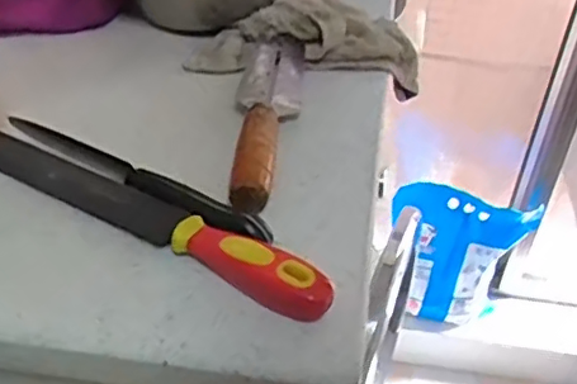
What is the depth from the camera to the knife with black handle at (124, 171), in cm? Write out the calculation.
Edges: (9, 123), (273, 238)
Physical size across the view ≈ 18.7 cm
Size in pixels = √((273 - 9)² + (238 - 123)²) = 288 px
Focal length ≈ 720 px
Distance = focal length · physical size / size in pixels = 720 · 18.7 / 288 = 46.8 cm
